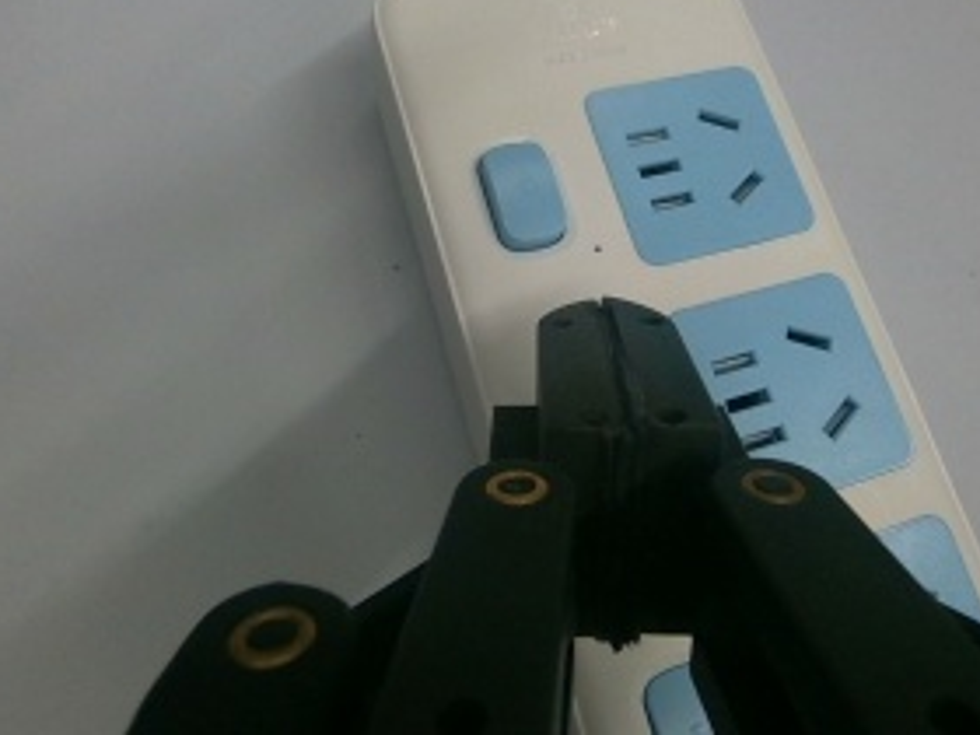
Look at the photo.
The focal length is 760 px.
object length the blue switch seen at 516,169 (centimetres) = 1.9
